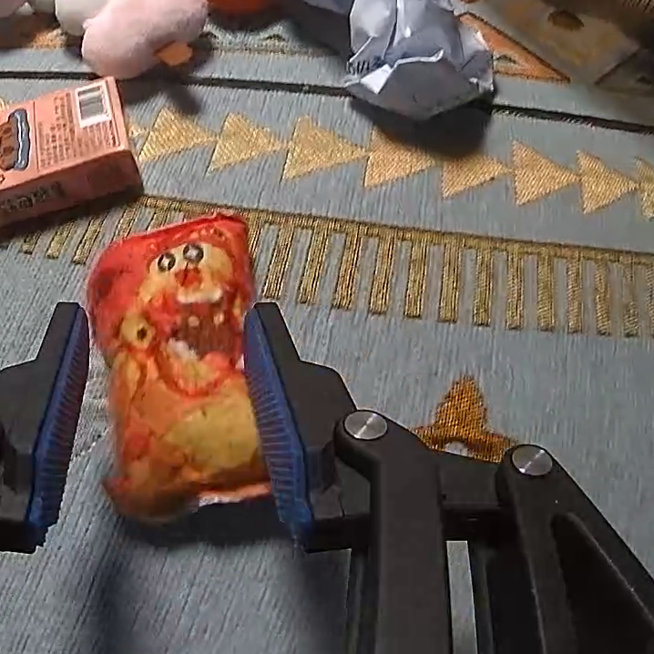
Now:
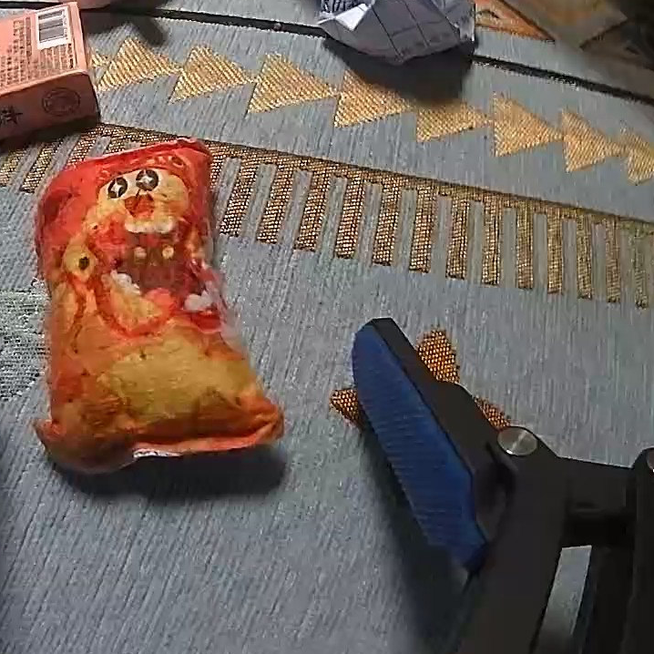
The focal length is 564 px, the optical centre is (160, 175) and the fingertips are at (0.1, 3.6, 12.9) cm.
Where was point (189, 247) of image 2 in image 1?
[236, 312]
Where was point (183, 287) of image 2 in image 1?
[234, 349]
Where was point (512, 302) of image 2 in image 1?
[535, 345]
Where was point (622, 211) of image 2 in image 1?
[638, 247]
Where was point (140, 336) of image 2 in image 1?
[201, 397]
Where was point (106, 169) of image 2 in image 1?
[153, 244]
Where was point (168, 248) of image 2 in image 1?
[218, 314]
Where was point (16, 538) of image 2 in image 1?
[85, 586]
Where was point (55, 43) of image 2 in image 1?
[96, 120]
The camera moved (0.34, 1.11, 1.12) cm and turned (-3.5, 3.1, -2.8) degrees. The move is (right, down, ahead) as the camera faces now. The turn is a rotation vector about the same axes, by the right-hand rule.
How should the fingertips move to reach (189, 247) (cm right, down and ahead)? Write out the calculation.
Match in image 1: (236, 312)
Lens distortion: too large to triangulate
Estimated depth ≈ 12.6 cm
Right of the camera = (x - centre x) · depth / focal length = (189 - 160) · 12.6 / 564 = 0.6 cm
Down from the camera = (y - centre y) · depth / focal length = (247 - 175) · 12.6 / 564 = 1.6 cm
Offset = (right, down, depth) - fingertips = (0.6, 1.6, 12.6) - (0.1, 3.6, 12.9) = (0.5, -2.0, -0.3) cm
Would the fingertips close on that exact spot? no
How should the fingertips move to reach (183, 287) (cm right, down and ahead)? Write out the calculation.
Match in image 1: (234, 349)
Lens distortion: too large to triangulate
Estimated depth ≈ 11.8 cm
Right of the camera = (x - centre x) · depth / focal length = (183 - 160) · 11.8 / 564 = 0.5 cm
Down from the camera = (y - centre y) · depth / focal length = (287 - 175) · 11.8 / 564 = 2.3 cm
Offset = (right, down, depth) - fingertips = (0.5, 2.3, 11.8) - (0.1, 3.6, 12.9) = (0.4, -1.3, -1.1) cm
Would the fingertips close on that exact spot? maybe
